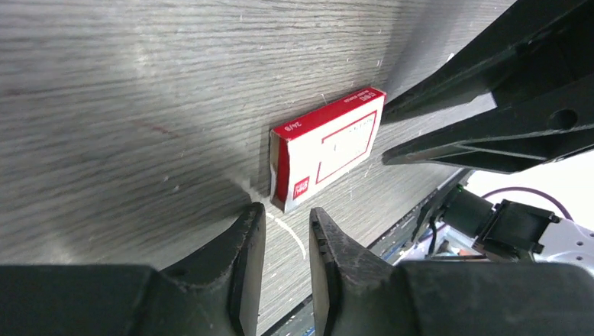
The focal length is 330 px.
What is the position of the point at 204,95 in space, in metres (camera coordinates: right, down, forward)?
(-0.028, -0.022, 0.100)

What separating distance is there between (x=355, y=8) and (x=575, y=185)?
29.83 inches

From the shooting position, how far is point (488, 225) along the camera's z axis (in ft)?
1.569

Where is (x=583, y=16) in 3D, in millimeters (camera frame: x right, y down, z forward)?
(119, -63, 139)

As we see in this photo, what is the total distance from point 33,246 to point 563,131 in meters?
0.187

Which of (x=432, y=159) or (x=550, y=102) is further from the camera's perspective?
(x=432, y=159)

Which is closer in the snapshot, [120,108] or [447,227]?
[120,108]

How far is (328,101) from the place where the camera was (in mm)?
153

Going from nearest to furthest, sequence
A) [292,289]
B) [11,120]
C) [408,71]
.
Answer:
1. [11,120]
2. [408,71]
3. [292,289]

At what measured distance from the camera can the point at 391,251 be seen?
435 millimetres

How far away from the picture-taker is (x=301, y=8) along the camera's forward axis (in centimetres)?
11.2

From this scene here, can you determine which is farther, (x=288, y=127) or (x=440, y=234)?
(x=440, y=234)

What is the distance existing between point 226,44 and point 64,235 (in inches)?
2.76

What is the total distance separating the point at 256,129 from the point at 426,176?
0.998ft

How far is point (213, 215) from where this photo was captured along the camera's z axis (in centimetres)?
13.1

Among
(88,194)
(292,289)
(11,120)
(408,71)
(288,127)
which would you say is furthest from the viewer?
(292,289)

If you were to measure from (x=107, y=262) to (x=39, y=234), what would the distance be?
0.025 meters

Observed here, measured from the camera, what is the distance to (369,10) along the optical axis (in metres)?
0.141

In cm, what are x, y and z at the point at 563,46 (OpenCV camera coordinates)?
(12.1, -5.5, 15.2)

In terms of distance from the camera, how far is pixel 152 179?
100mm

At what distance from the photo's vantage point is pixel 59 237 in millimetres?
87

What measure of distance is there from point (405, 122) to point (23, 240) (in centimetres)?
22.3

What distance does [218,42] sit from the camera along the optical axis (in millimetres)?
94
